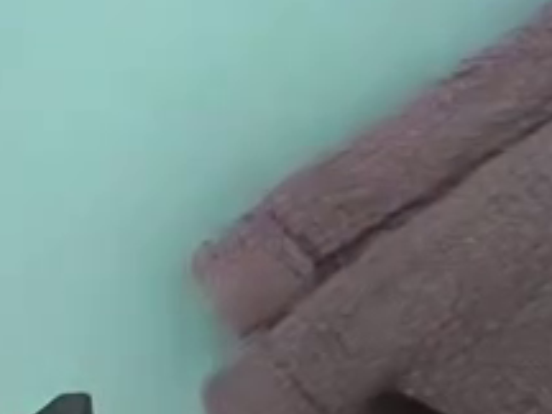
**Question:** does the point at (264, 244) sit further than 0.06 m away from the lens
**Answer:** yes

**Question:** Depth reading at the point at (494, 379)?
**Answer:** Roughly 0.112 m.

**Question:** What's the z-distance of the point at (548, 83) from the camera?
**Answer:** Maybe 0.108 m.

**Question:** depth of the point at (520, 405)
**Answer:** Somewhere near 0.113 m.

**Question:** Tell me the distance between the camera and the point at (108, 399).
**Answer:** Roughly 0.121 m from the viewpoint.

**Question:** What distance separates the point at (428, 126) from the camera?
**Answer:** Around 0.109 m.

